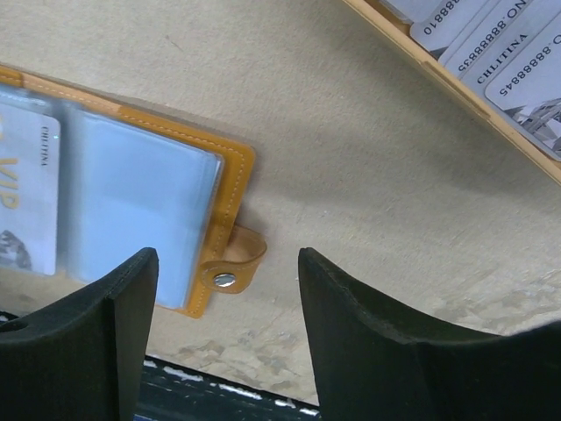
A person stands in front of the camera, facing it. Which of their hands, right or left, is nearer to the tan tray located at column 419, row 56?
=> left
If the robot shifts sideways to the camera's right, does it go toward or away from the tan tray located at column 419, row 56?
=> toward
